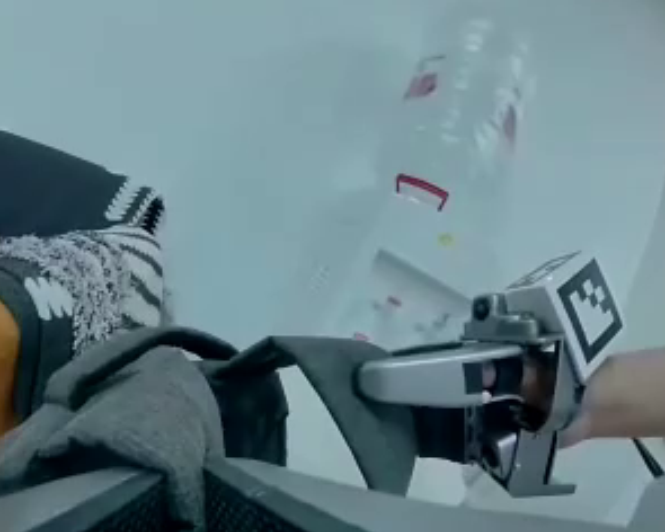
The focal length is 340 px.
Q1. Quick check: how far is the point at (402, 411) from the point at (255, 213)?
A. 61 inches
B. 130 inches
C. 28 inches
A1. C.

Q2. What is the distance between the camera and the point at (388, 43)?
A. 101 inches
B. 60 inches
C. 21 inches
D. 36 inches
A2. D.

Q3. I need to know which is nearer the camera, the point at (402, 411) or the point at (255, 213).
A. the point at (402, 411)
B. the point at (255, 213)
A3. A.

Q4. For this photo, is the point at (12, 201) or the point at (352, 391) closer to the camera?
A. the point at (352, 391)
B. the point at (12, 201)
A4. A.

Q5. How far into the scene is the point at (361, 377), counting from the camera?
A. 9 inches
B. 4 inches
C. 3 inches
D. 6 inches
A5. A.

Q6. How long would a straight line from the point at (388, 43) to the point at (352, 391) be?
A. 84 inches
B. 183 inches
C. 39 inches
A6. C.

